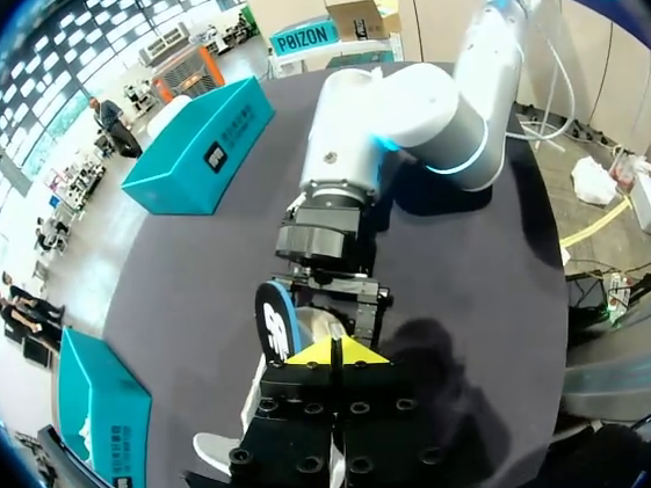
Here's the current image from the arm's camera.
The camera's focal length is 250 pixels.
(1) depth from camera for the point at 129,204
Solution: 250.4cm
(2) Say how far the point at 438,323 is from the point at 457,261.
Solution: 8.9cm
(3) Figure out the depth difference between the point at 455,201 and the closer point at 315,270
Solution: 8.2cm
(4) Check the photo: how much farther is the point at 211,84 than the point at 457,261?
Solution: 204.4cm
(5) The point at 438,323 or the point at 485,217: which one is farther away from the camera?
Solution: the point at 485,217
